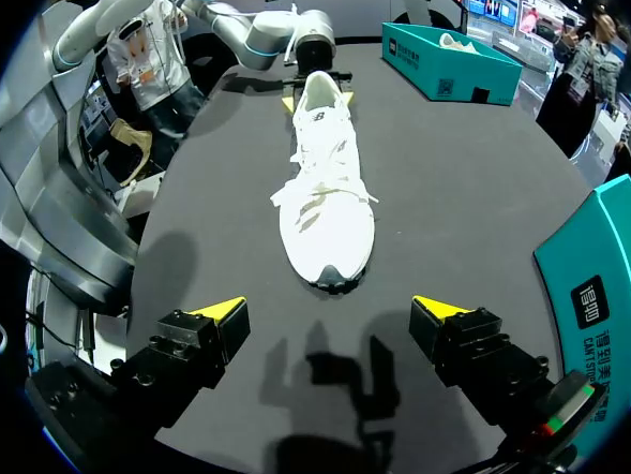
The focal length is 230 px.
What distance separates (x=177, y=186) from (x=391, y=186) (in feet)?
1.27

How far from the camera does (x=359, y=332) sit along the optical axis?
0.21 metres

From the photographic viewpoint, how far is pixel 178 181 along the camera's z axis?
38.4cm

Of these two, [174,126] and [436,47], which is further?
[174,126]

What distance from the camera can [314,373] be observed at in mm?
200

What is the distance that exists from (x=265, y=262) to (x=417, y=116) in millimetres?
397

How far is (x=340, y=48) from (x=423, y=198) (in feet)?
2.74

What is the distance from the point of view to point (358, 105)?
421 mm

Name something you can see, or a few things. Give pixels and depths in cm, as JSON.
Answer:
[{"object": "white sneaker", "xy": [326, 187], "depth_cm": 21.4}]

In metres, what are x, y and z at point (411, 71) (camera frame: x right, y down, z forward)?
(0.246, -0.426, 0.434)

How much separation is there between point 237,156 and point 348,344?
361 millimetres

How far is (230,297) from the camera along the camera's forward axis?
0.25 metres

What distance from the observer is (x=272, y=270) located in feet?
0.87

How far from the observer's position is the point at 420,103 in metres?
0.41

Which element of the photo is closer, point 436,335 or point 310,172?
point 436,335

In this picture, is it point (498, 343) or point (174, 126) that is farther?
point (174, 126)

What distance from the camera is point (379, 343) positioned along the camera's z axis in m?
0.21

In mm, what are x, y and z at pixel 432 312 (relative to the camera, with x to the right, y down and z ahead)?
(50, 34, 86)
